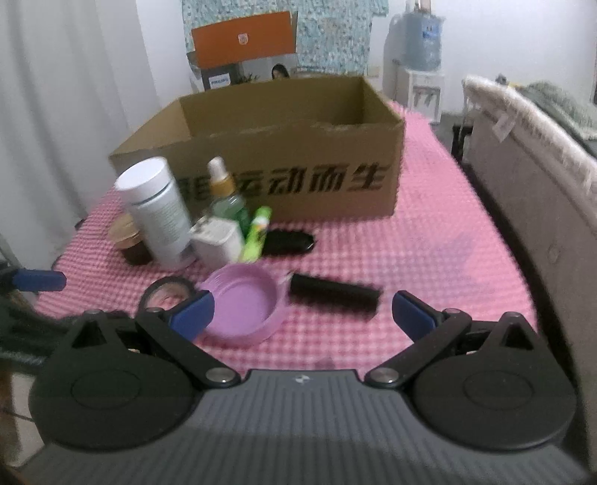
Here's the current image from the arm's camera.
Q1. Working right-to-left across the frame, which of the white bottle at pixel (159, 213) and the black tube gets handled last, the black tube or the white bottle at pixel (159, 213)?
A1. the white bottle

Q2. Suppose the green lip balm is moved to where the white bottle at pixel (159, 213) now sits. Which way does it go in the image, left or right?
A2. left

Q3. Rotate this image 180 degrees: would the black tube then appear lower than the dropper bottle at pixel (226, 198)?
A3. no

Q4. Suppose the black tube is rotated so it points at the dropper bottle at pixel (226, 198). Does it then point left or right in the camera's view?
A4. left

